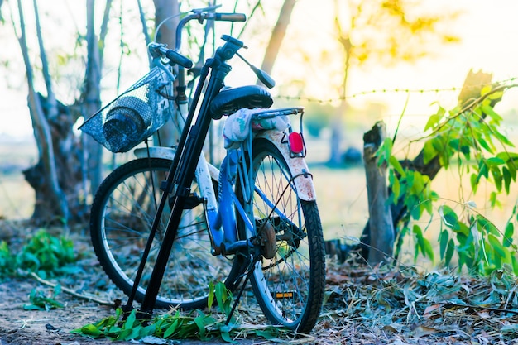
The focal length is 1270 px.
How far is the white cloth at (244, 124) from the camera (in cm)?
533.2
